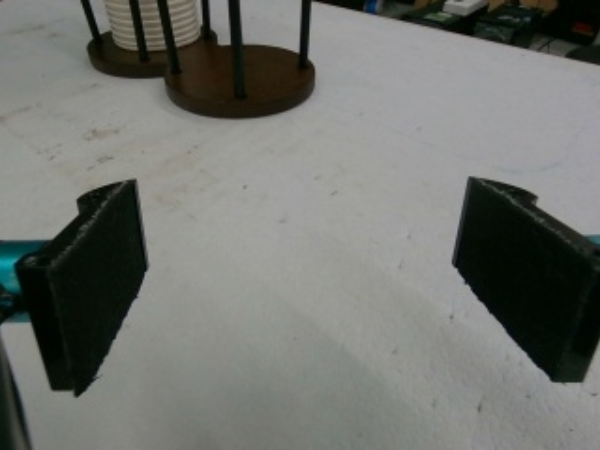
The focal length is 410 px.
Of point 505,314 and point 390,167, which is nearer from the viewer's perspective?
point 505,314

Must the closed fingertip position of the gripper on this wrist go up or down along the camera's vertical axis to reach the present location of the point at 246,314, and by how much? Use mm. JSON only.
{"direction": "down", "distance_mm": 26}

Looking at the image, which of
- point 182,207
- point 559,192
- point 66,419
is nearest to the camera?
point 66,419

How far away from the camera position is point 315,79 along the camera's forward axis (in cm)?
28.9

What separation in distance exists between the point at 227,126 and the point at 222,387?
0.549 feet

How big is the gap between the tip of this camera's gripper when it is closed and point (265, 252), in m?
0.061

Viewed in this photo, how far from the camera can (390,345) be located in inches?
5.60

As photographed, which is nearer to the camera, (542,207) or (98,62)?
(542,207)

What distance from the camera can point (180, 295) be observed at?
15.3 cm

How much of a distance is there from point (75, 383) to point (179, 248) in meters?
0.106

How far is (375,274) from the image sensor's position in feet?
0.544

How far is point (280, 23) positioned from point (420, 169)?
0.268 metres

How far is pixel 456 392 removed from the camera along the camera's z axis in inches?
5.17

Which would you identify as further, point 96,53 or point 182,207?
point 96,53

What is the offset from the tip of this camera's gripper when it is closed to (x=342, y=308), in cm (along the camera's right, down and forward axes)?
(1.6, 2.5, 4.0)

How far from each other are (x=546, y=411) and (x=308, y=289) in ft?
0.273

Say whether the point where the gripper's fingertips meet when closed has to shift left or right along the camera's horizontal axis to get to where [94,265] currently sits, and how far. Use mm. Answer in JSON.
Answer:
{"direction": "left", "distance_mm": 40}

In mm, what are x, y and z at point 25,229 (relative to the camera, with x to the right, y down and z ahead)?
(-125, 2, 175)

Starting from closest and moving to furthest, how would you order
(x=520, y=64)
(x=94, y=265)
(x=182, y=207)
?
1. (x=94, y=265)
2. (x=182, y=207)
3. (x=520, y=64)

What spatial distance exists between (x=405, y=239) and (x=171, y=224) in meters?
0.105

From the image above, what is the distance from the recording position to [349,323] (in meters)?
0.148

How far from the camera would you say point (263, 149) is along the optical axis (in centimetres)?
23.2

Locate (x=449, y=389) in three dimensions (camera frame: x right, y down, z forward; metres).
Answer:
(0.047, 0.052, 0.132)

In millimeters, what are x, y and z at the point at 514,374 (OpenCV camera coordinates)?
(69, 48, 137)

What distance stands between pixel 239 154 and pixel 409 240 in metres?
0.104

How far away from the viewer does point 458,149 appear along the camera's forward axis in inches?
9.41

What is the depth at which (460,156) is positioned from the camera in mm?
233
